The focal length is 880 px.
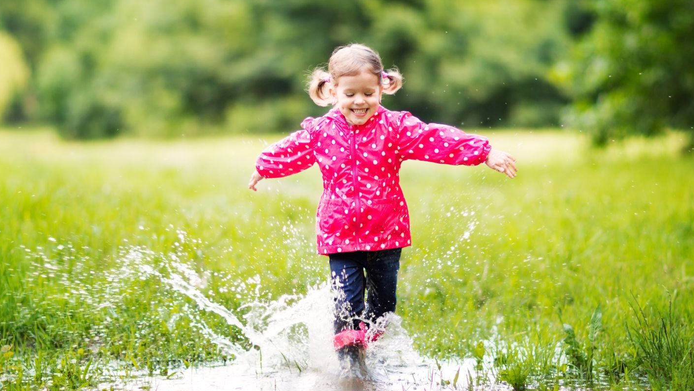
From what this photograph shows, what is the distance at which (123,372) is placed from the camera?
4.50 m

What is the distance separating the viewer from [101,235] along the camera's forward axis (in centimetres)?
656

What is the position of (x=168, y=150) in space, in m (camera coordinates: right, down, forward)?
(-4.57, -1.15, 22.59)

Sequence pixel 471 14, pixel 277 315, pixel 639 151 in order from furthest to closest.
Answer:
pixel 471 14 → pixel 639 151 → pixel 277 315

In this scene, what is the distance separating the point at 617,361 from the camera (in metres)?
4.54

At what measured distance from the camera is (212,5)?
134 feet

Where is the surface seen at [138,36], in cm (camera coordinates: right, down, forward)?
(-1049, -796, 4415)

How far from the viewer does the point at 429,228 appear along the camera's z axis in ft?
23.9

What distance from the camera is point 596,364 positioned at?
14.9 feet

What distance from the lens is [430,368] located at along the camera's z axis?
466 cm

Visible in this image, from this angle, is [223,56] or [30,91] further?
[30,91]

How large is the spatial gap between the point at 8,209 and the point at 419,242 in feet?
11.1

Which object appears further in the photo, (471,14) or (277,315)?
(471,14)

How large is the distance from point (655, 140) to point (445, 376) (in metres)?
12.8

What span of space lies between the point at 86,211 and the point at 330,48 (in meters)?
30.2

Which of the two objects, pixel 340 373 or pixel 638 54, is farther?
pixel 638 54

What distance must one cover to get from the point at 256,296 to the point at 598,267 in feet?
8.18

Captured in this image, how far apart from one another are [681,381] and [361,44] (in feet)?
7.78

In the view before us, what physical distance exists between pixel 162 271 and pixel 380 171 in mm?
1952

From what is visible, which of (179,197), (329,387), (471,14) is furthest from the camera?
(471,14)

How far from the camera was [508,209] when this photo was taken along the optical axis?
8.89m

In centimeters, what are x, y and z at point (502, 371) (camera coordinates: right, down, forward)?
(76, 86, 432)

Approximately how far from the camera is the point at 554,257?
6.51 m
